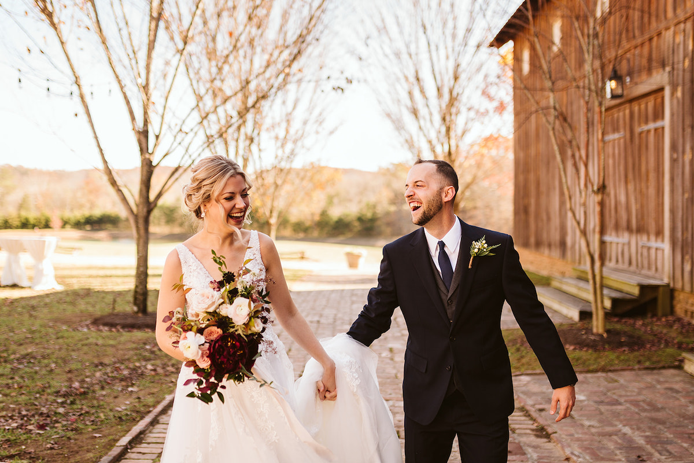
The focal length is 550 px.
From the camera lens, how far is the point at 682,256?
827 cm

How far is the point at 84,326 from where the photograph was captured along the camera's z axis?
8477mm

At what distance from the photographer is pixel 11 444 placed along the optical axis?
421cm

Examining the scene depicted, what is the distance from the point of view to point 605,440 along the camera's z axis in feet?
13.7

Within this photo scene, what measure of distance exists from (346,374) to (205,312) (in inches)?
37.9

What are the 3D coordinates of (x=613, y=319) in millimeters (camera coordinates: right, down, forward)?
(4116, 1363, 8461)

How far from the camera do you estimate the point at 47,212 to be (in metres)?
36.5

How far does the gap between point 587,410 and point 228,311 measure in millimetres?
3872

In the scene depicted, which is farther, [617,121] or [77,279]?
[77,279]

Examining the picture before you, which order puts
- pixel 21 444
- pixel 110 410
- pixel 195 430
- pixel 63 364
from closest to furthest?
pixel 195 430 < pixel 21 444 < pixel 110 410 < pixel 63 364

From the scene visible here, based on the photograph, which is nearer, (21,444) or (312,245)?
(21,444)

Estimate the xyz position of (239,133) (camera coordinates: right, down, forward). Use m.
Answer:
(-2.61, -2.38, 13.27)

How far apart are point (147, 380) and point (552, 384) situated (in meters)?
4.68

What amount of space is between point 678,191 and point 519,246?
8821 mm

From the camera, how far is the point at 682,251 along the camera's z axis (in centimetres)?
827

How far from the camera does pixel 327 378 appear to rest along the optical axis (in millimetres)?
2920

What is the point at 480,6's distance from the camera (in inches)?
335

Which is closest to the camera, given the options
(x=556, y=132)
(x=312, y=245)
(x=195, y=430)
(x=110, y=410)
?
(x=195, y=430)

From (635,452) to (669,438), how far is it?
0.45 m

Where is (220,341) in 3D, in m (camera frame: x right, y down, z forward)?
(-0.53, 0.46, 2.29)

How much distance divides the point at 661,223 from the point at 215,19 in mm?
9175

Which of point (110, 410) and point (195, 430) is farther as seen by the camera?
point (110, 410)

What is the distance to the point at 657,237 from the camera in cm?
917
